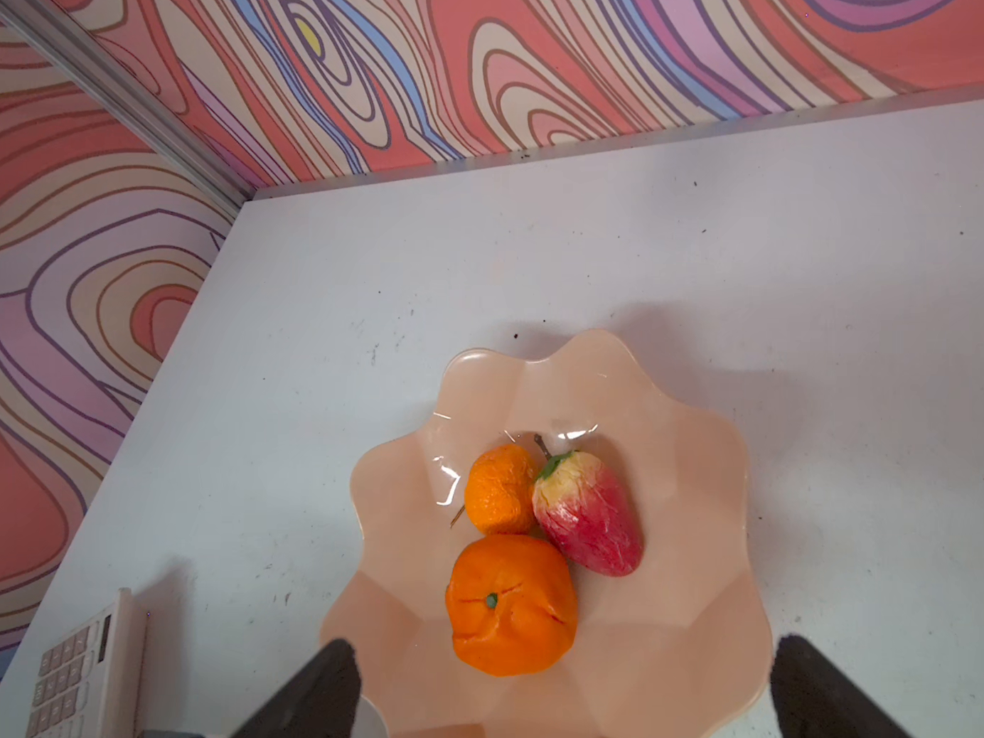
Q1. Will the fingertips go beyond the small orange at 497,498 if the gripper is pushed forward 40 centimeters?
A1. yes

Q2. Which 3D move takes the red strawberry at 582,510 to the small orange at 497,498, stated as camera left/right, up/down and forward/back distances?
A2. 5.0 centimeters left, 0.3 centimeters up and 1.9 centimeters forward

